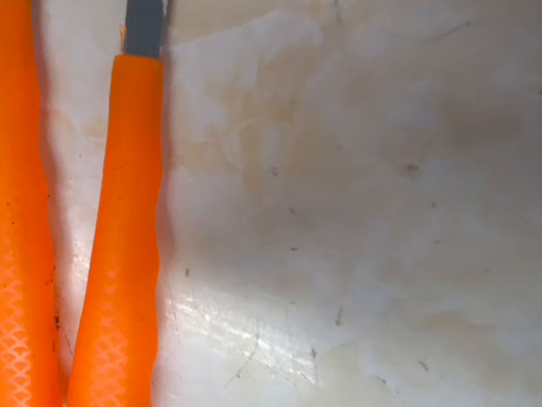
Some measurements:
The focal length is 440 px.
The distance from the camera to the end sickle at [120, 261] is 13.5 centimeters.
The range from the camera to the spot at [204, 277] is 15.0 centimeters.
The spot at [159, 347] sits 15.3 centimeters from the camera.
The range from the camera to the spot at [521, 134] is 14.9 centimeters.
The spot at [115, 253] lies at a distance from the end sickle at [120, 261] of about 0.3 centimeters.
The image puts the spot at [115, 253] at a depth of 13.4 centimeters.
